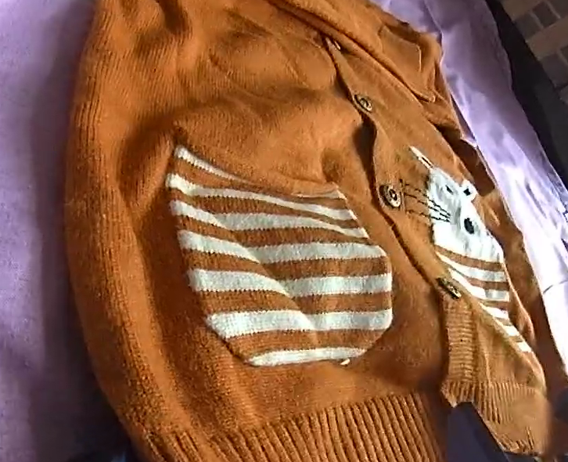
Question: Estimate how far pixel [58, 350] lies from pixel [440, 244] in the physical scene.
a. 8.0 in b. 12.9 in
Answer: a. 8.0 in

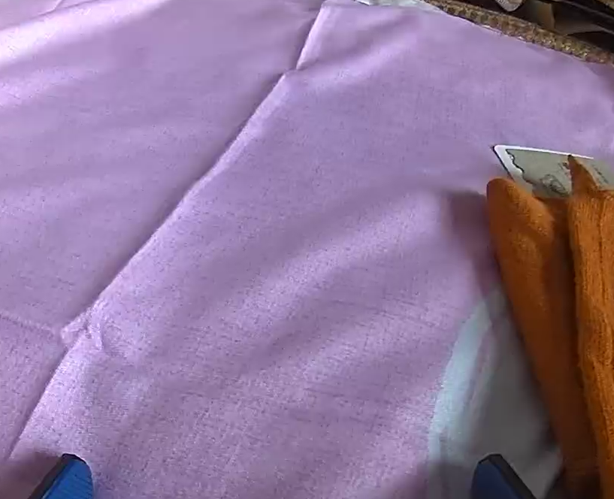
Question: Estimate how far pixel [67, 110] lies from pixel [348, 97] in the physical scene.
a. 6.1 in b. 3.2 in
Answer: a. 6.1 in

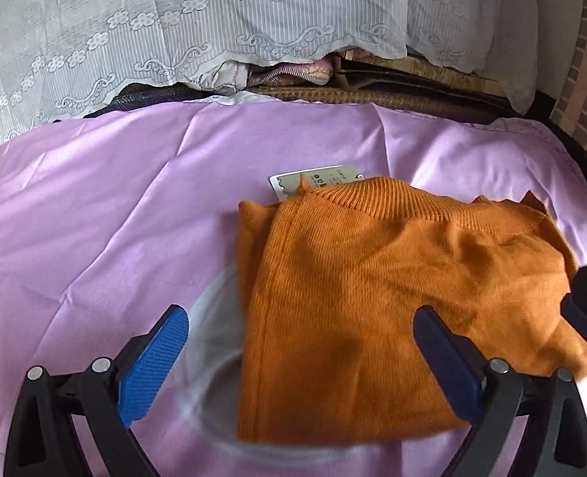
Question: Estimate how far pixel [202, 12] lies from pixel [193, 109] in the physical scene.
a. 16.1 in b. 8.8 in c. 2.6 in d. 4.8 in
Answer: b. 8.8 in

